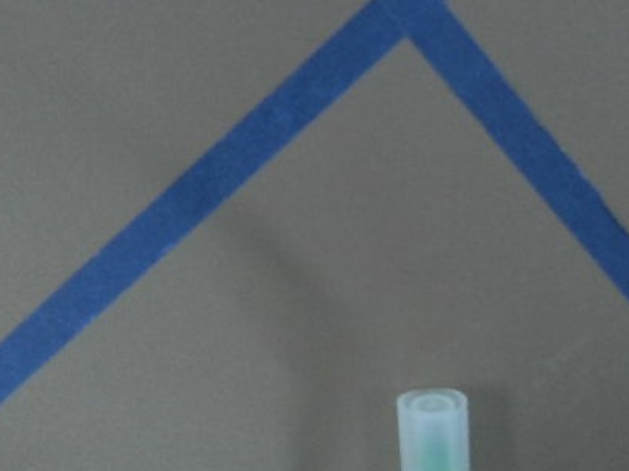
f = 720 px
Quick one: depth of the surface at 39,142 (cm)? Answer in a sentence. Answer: The surface at 39,142 is at a depth of 16 cm.
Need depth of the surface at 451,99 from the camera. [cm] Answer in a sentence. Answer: Seen from the camera, the surface at 451,99 lies at a depth of 15 cm.
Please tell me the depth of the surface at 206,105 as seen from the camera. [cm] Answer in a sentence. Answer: The image puts the surface at 206,105 at a depth of 15 cm.
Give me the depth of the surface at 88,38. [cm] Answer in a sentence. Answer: The surface at 88,38 sits 15 cm from the camera.
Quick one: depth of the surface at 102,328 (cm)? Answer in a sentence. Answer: The surface at 102,328 sits 16 cm from the camera.
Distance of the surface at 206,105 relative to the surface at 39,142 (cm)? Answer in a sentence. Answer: The surface at 39,142 and the surface at 206,105 sit about 4 cm from each other.
